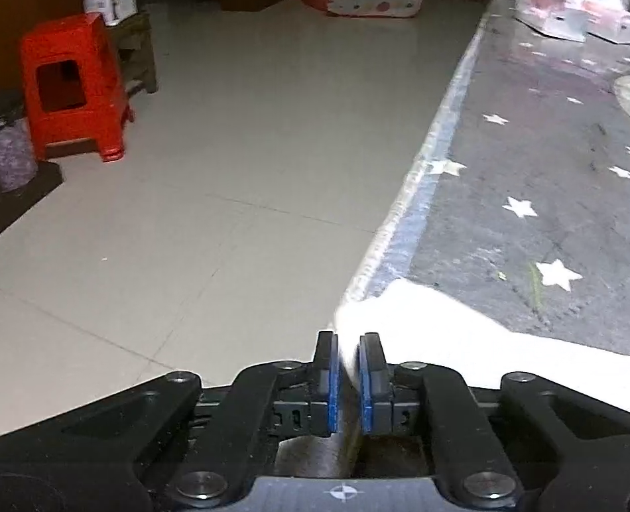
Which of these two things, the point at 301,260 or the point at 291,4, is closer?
the point at 301,260

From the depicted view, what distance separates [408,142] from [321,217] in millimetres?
562

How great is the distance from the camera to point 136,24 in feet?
6.14

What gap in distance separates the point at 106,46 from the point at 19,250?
0.81 m

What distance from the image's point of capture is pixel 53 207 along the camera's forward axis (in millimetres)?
1463

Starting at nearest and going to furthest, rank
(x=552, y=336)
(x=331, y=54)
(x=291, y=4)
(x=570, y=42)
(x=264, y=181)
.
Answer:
(x=552, y=336) → (x=570, y=42) → (x=264, y=181) → (x=331, y=54) → (x=291, y=4)

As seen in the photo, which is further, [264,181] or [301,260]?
[264,181]

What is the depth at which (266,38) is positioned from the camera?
281.2 cm

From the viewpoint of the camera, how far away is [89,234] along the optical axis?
4.474 feet

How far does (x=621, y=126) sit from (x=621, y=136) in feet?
0.10

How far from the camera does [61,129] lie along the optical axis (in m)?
1.56

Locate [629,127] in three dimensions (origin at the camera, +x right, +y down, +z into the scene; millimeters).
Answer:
(320, -128, 419)

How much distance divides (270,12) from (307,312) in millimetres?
2904

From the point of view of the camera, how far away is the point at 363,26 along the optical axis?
3061 mm

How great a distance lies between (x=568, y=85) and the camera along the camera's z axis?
19.64 inches

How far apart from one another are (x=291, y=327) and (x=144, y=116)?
4.377 ft

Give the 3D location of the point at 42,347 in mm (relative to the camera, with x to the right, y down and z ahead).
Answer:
(-653, 225, 1039)

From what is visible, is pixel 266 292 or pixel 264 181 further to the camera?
pixel 264 181

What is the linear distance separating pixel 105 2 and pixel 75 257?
1.08 meters

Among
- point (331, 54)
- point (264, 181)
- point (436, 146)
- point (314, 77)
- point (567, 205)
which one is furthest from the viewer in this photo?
point (331, 54)

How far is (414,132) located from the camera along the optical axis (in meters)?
1.85

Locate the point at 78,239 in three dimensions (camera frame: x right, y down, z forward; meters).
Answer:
(-0.700, -0.041, 1.343)

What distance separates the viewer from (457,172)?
0.34m
